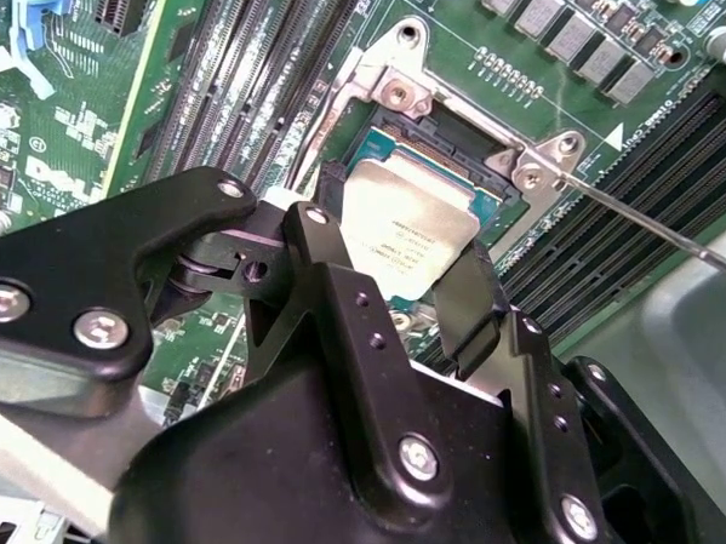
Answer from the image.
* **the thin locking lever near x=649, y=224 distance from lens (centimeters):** 11.0
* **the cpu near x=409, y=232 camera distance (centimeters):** 14.6
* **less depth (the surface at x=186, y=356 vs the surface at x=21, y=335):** surface at x=21, y=335
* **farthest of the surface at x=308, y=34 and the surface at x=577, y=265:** surface at x=577, y=265
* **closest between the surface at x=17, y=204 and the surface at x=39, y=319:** surface at x=39, y=319
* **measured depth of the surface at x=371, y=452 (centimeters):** 6.2
